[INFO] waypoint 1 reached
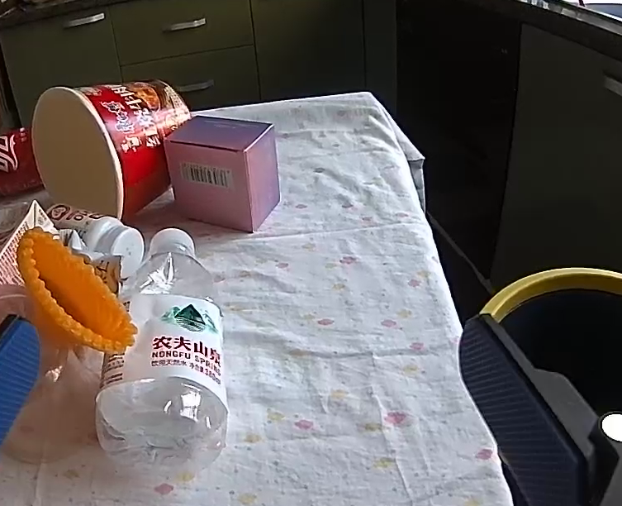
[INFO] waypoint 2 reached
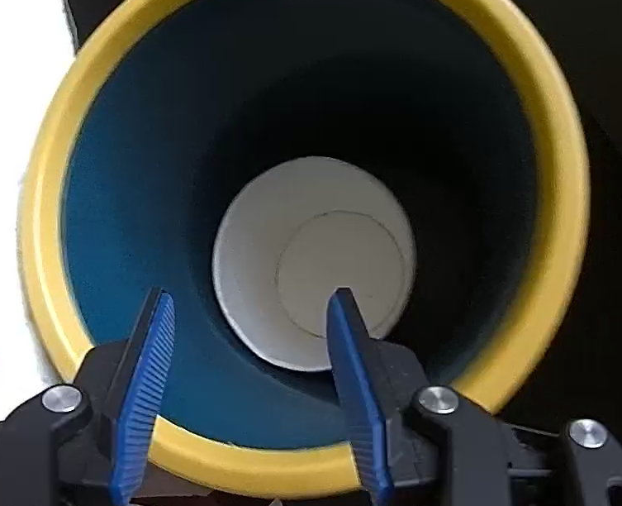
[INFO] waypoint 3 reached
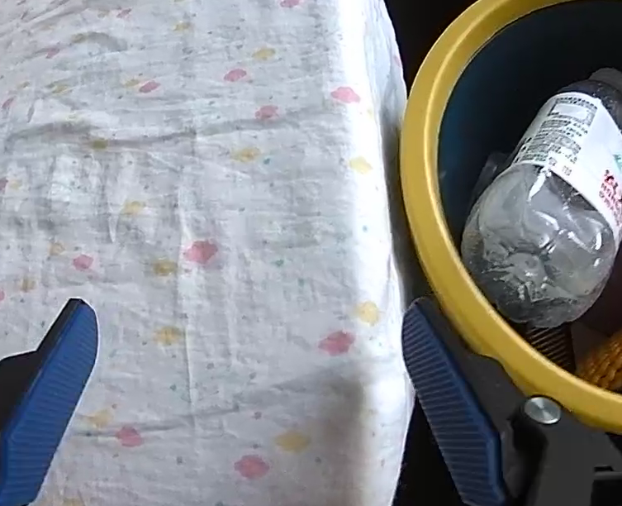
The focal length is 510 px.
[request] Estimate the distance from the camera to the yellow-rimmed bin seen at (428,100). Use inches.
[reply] 8.3 inches.
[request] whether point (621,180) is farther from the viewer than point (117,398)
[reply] Yes.
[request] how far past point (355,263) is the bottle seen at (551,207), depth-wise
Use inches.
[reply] 0.9 inches.
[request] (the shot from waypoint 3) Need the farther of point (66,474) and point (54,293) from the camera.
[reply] Point (54,293).
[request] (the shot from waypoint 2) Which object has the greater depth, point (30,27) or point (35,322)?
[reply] Point (30,27).
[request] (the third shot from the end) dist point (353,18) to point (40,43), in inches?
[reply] 42.7 inches.
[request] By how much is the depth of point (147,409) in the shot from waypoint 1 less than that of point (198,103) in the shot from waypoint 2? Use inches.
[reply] 1.9 inches.
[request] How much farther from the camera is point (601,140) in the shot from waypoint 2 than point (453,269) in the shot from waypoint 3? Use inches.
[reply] 21.5 inches.
